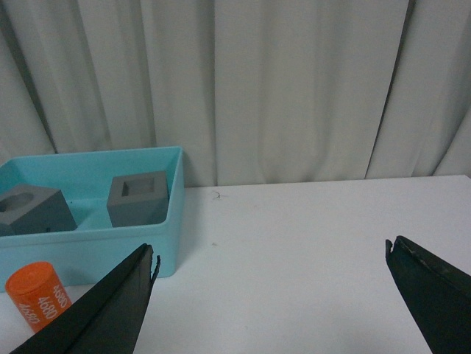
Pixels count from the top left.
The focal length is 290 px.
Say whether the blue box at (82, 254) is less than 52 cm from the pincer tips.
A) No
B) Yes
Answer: B
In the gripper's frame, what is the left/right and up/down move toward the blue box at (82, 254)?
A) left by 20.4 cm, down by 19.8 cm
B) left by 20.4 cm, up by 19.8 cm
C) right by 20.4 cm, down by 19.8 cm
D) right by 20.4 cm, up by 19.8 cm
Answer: A
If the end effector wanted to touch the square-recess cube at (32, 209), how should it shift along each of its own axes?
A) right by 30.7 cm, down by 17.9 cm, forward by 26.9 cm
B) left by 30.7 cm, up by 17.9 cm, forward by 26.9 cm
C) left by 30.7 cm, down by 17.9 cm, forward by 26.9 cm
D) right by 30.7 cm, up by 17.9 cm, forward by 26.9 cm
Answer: C
